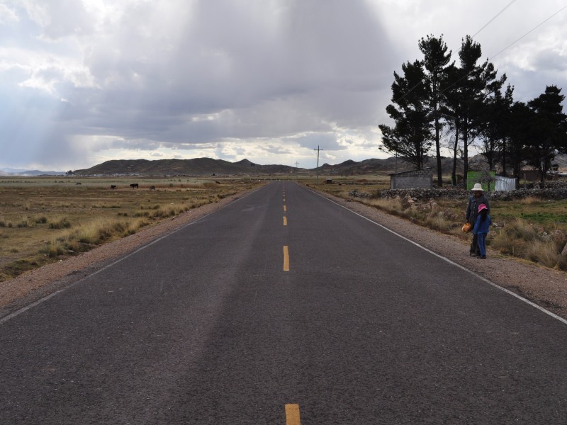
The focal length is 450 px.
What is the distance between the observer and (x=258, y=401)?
12.6 ft

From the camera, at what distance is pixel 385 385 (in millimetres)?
4137

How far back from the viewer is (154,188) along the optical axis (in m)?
72.9

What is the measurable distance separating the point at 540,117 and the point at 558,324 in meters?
46.7

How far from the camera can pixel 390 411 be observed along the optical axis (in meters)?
3.67

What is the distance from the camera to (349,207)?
98.1 feet

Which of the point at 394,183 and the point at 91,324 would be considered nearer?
the point at 91,324

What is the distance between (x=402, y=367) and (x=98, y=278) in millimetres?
6508

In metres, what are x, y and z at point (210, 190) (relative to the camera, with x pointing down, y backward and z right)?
(-3.18, -66.62, -10.80)

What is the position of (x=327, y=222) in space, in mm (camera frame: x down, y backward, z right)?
(413, -19531, 1911)

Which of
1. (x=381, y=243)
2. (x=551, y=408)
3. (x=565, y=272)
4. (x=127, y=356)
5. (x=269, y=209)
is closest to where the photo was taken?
(x=551, y=408)

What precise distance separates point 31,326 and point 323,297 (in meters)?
4.19

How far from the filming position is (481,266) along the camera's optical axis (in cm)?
1027

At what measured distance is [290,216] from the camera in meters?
22.0

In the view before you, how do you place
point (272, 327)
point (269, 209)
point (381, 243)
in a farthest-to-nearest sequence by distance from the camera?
point (269, 209), point (381, 243), point (272, 327)

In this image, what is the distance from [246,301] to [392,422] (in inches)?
149

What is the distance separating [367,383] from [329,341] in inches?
44.0

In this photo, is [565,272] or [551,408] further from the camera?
[565,272]

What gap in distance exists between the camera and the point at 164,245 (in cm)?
1331

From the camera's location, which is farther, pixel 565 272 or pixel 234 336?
pixel 565 272

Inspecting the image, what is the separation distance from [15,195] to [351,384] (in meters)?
58.6

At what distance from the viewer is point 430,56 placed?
47.1m

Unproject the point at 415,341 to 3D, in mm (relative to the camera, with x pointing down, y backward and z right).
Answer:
(1512, -5293, 1545)
